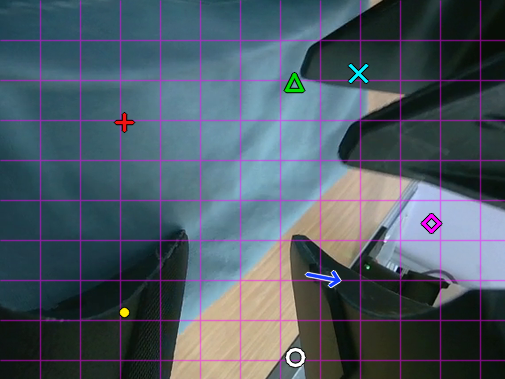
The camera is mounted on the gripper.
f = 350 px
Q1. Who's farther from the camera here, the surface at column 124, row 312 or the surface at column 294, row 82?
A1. the surface at column 294, row 82

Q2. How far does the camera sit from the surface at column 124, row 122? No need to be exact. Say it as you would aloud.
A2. ten centimetres

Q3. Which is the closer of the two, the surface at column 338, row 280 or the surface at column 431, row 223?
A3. the surface at column 338, row 280

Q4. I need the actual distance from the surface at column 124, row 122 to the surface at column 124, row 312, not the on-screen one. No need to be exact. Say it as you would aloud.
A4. six centimetres

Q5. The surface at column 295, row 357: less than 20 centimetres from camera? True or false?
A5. false

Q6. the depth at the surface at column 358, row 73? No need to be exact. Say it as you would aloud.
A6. fourteen centimetres

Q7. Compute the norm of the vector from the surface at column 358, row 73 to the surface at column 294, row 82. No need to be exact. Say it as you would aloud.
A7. three centimetres

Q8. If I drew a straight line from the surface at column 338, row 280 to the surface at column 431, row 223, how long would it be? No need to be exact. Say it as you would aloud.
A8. eighty-three centimetres

